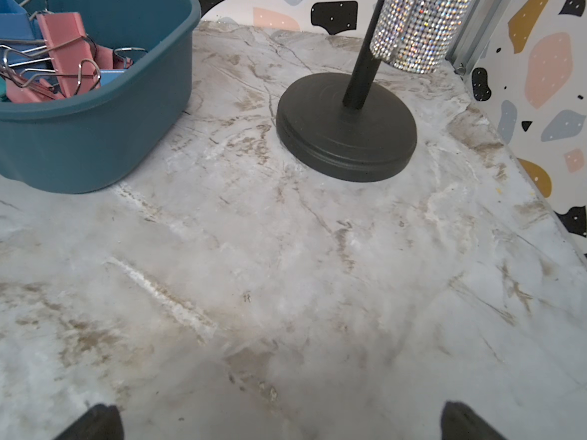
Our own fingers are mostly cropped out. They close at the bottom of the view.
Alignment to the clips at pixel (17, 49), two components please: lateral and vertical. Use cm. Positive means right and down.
-18.2, -8.7
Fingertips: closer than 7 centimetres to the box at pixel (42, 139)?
No
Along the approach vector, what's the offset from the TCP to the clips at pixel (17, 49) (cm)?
19.1
